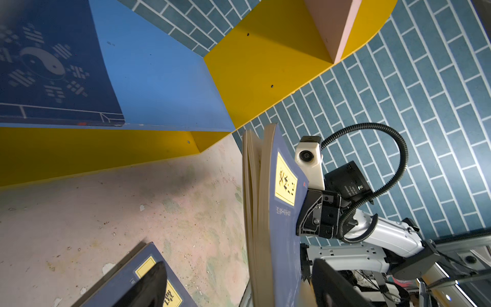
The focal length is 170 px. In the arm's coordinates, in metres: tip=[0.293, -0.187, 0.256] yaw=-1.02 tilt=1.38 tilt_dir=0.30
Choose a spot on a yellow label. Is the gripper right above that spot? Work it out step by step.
Yellow label: pixel (171, 292)
Spot straight below the gripper: (237, 267)
Offset right in the picture ≈ 0.122 m, after correcting for the viewing angle (in raw pixels, the point is left of the landing spot)
Offset up in the picture ≈ 0.038 m, after correcting for the viewing angle (in raw pixels, the point is below the landing spot)
Picture right, in the arm's axes = (cos(yaw), sin(yaw)) = (cos(-1.02), sin(-1.02)) = (0.523, -0.852)
Picture up, in the arm's axes = (-sin(yaw), cos(yaw)) = (0.852, 0.523)
Move = offset right × picture right + offset up × picture up = 0.122 × (0.523, -0.852) + 0.038 × (0.852, 0.523) = (0.096, -0.084) m
Goal = tip + move = (0.293, -0.187) + (0.096, -0.084) = (0.389, -0.271) m
Distance to move = √(0.096² + (-0.084)²) = 0.128 m
Lined up (within 0.02 m)? 0.128 ≥ 0.02, so no
